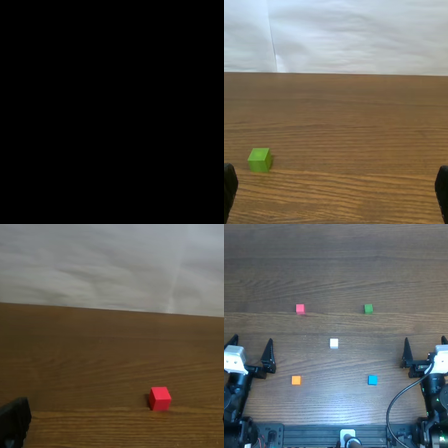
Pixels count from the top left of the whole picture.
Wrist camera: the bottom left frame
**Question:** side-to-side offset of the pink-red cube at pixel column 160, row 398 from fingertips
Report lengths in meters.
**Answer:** 0.044 meters right, roughly.

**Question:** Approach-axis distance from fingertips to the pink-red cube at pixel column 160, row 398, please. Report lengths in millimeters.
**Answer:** The pink-red cube at pixel column 160, row 398: 167 millimeters.

